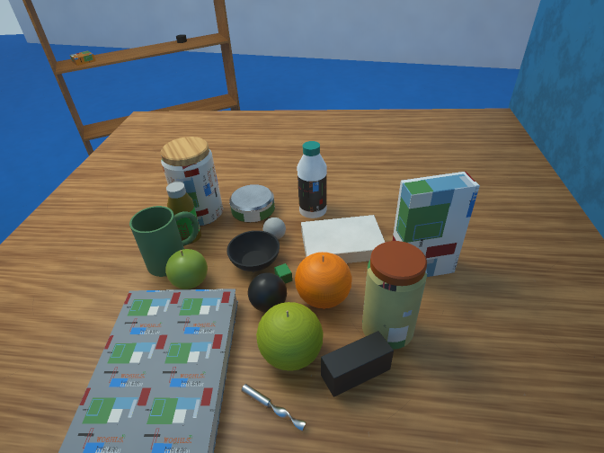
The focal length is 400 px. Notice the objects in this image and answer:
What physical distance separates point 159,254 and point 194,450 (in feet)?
0.987

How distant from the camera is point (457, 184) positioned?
0.531 m

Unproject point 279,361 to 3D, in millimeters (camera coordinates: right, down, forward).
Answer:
(-27, 160, 472)

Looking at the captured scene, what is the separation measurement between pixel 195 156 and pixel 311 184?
0.204m

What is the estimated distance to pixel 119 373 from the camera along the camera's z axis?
48.4 centimetres

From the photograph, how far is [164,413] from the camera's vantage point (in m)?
0.445

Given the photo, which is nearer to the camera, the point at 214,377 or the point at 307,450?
the point at 307,450

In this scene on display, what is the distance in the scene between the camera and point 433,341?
538 mm

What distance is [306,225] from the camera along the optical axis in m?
0.697

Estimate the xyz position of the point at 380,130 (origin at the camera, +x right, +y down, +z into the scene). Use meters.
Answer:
(0.197, -0.241, 1.013)

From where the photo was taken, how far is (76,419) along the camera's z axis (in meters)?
0.442

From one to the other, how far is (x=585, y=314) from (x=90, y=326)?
70.1 centimetres

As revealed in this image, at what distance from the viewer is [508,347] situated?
20.83 inches

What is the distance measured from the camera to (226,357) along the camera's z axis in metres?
0.522

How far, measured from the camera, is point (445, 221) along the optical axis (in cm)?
55.8

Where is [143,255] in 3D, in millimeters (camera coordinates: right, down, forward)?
(-254, 46, 628)

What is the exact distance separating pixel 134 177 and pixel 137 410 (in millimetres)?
581

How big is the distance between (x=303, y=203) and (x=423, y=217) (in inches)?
9.96

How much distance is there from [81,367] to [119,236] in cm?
27.2
